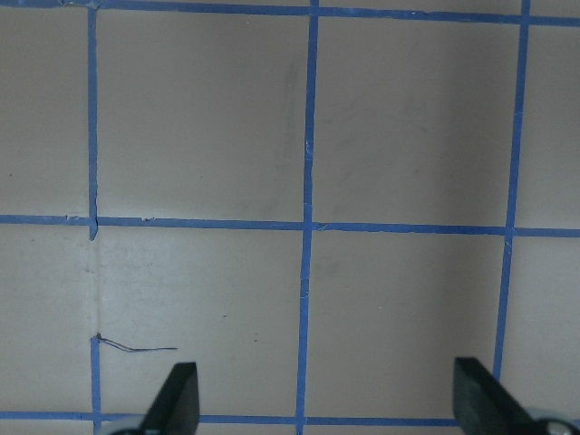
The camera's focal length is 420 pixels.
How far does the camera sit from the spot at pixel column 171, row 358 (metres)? Around 0.504 metres.
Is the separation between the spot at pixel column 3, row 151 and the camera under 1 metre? Yes.
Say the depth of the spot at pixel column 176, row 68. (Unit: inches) Around 18.4 inches.
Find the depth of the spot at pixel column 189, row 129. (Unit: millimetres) Around 476 millimetres.
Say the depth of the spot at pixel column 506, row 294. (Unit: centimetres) Around 50.4 centimetres.
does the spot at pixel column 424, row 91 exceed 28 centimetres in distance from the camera Yes.
